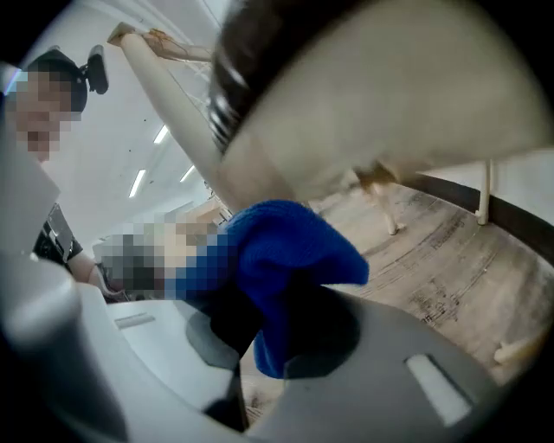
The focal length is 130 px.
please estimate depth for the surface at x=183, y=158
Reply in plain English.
The surface at x=183, y=158 is at a depth of 429.1 centimeters.

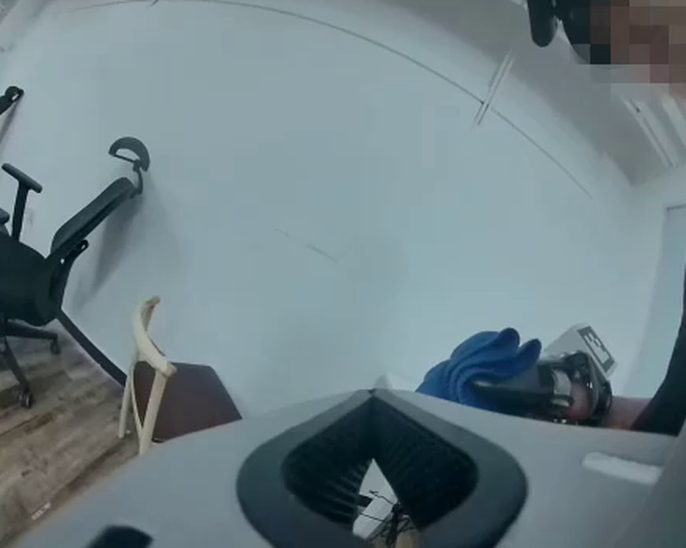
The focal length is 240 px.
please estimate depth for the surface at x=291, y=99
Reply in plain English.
The surface at x=291, y=99 is at a depth of 96.0 centimeters.

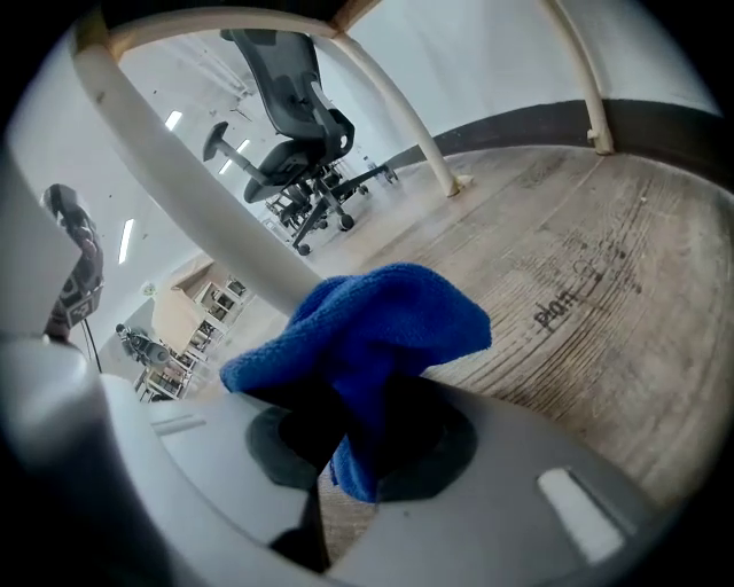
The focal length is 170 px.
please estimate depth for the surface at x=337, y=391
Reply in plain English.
The surface at x=337, y=391 is at a depth of 8.2 centimeters.

